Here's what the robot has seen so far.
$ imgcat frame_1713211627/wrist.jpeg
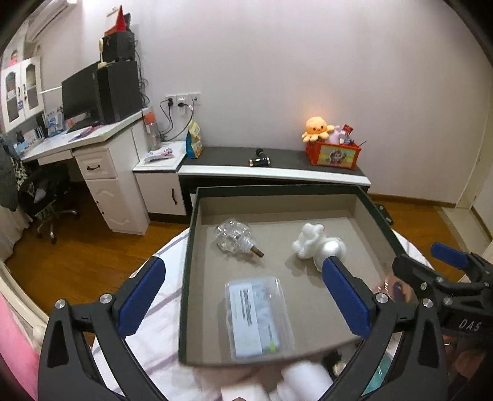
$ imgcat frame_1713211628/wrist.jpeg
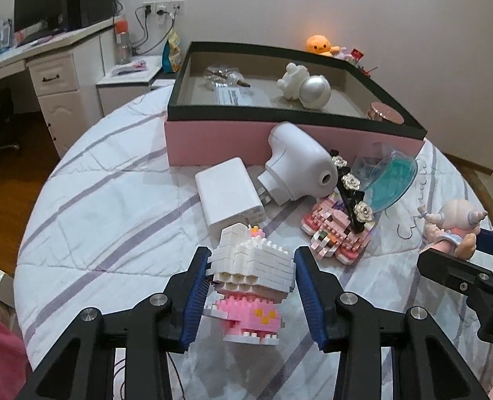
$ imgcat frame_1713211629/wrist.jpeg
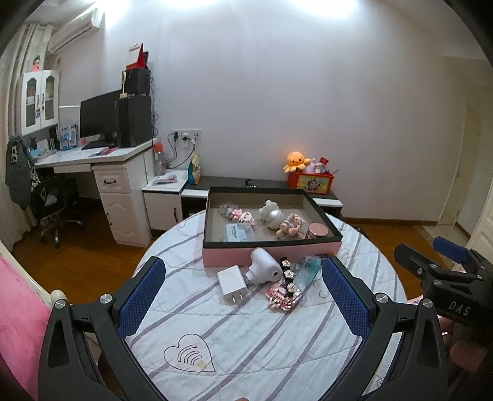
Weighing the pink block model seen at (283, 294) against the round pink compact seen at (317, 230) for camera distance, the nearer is the pink block model.
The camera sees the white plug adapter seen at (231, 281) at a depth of 29.1 centimeters.
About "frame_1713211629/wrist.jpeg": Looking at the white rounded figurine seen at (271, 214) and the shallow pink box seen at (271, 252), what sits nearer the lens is the shallow pink box.
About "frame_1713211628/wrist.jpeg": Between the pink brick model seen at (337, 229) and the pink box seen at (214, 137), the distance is 12.1 centimeters.
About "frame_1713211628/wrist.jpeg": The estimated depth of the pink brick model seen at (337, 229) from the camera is 16.2 centimeters.
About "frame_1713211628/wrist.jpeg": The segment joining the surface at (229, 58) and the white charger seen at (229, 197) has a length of 29.0 centimeters.
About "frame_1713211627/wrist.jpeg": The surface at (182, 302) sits 15.0 centimeters from the camera.
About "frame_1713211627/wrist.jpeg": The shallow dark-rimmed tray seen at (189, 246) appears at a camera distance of 19.9 centimeters.
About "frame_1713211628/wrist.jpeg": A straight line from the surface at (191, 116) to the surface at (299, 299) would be 15.4 centimeters long.
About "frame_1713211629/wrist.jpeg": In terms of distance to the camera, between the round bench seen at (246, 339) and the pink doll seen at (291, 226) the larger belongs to the pink doll.
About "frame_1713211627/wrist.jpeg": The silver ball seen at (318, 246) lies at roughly 21.7 centimeters from the camera.
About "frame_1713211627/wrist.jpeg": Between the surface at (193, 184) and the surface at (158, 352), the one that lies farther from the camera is the surface at (193, 184).
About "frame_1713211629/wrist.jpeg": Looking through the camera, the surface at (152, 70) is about 115.3 centimeters away.
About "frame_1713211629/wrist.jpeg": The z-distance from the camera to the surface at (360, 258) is 36.5 centimeters.
